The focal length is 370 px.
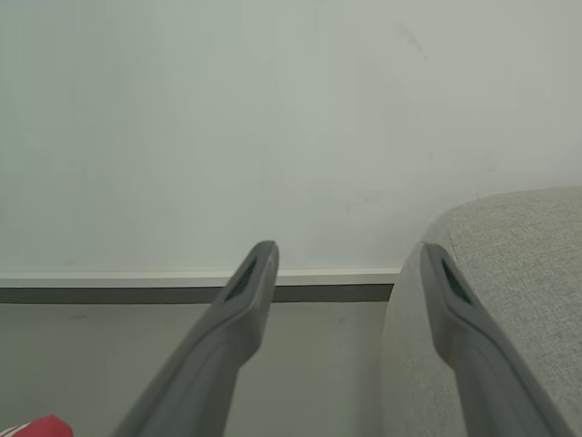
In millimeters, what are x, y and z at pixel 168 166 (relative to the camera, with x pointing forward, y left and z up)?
(559, 173, 75)

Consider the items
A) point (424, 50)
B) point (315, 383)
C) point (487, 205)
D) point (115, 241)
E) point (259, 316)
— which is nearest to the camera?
point (259, 316)

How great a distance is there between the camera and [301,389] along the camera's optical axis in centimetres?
51.6

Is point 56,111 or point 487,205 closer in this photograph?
point 487,205

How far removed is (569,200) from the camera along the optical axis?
235mm

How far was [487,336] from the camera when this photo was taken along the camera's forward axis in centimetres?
6.9

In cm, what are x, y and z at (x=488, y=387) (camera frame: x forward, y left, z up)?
(6.0, -3.6, -3.1)

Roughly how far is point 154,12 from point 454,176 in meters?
0.437

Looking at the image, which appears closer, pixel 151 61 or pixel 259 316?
pixel 259 316

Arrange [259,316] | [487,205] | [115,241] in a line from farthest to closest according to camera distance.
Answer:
[115,241] → [487,205] → [259,316]

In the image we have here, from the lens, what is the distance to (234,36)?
45.6cm

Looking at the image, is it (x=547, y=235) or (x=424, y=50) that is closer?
(x=547, y=235)

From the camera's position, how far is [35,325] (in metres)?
0.684

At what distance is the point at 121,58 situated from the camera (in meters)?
0.491

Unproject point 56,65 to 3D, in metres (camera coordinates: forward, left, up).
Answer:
(0.507, 0.294, 0.193)

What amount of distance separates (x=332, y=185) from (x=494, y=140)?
0.778ft

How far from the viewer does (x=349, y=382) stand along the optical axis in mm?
515

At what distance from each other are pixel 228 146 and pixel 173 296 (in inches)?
12.30

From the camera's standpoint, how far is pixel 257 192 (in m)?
0.562

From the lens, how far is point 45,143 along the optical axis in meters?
0.567

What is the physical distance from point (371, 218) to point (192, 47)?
331 millimetres

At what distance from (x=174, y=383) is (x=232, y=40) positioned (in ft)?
1.519

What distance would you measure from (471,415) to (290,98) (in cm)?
46.4
